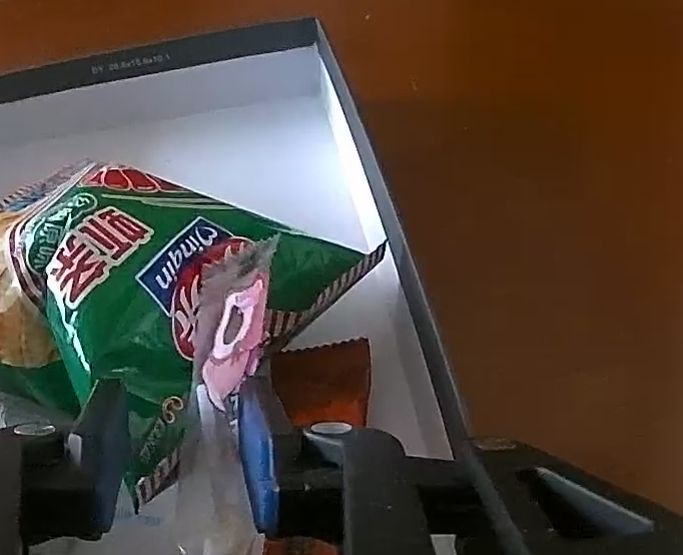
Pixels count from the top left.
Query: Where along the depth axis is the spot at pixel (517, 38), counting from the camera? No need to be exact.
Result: 41 cm
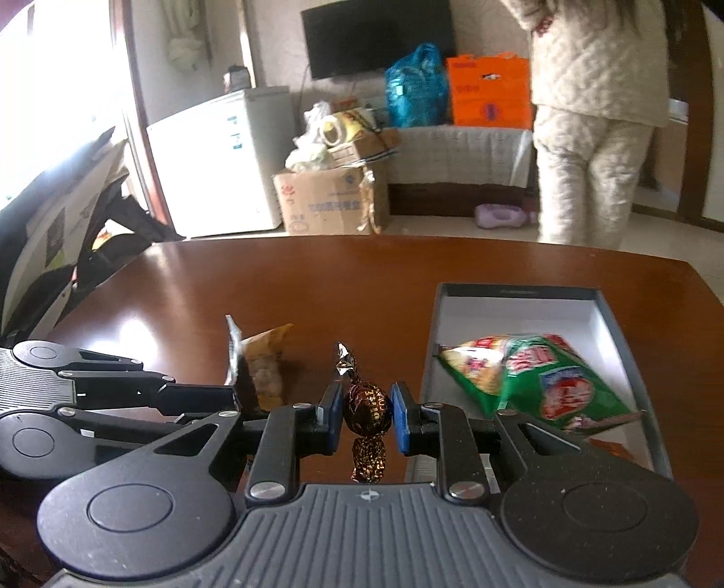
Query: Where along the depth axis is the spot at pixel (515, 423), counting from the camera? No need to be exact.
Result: 8 cm
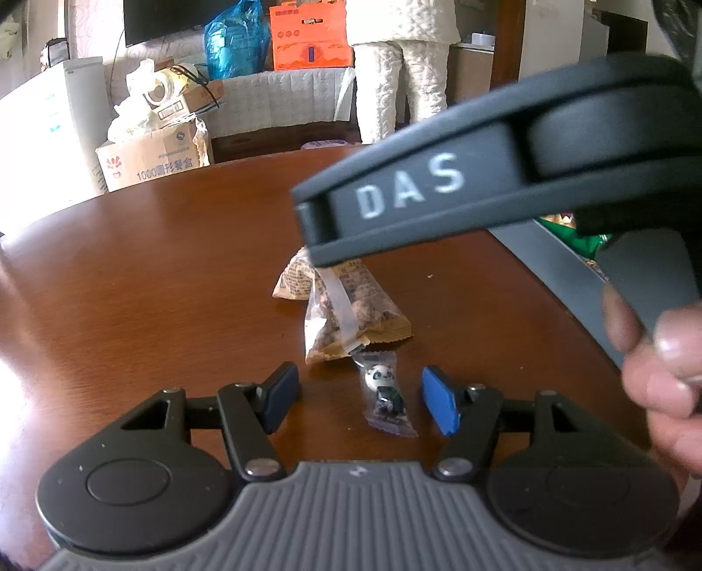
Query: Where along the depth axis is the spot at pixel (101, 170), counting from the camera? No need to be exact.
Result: 126 cm
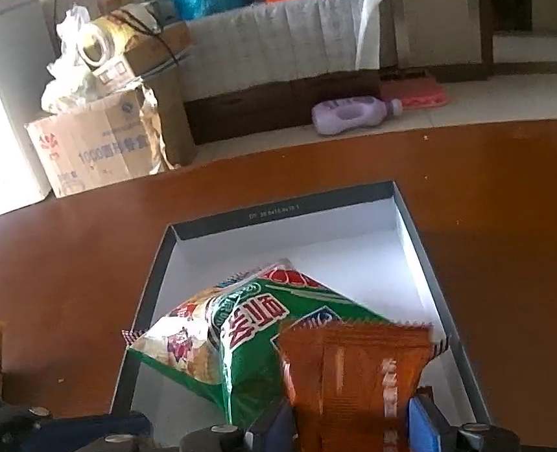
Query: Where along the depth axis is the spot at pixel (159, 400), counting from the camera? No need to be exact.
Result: 27 cm
